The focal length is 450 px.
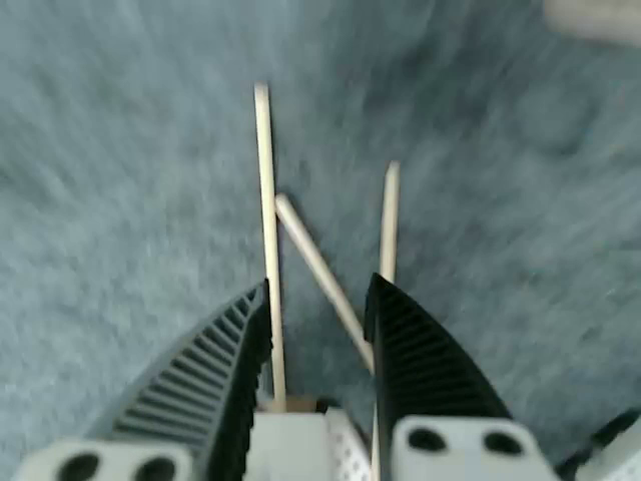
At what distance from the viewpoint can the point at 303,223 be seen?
209 millimetres

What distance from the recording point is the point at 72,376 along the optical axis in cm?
22.8

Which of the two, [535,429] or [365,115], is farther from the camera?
[535,429]

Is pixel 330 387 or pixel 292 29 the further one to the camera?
pixel 330 387

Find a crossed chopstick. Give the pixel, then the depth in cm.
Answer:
(315,267), 21.1 cm

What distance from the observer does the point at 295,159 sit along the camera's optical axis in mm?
201

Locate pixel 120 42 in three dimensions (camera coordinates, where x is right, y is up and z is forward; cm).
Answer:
(-8.3, 8.3, 18.9)

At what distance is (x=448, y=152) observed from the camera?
203mm

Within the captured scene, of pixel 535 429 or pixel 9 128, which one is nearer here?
pixel 9 128

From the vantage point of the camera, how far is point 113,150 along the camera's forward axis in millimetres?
199

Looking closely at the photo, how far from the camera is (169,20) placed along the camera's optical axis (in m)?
0.19

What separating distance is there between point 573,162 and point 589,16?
0.199 ft

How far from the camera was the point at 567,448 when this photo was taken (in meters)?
0.25

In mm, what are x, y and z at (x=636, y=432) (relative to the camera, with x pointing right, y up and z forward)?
(170, -102, 242)

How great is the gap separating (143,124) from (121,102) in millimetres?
12

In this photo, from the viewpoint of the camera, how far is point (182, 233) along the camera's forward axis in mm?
208

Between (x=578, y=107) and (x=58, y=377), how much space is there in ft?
0.91

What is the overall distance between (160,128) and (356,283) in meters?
0.11
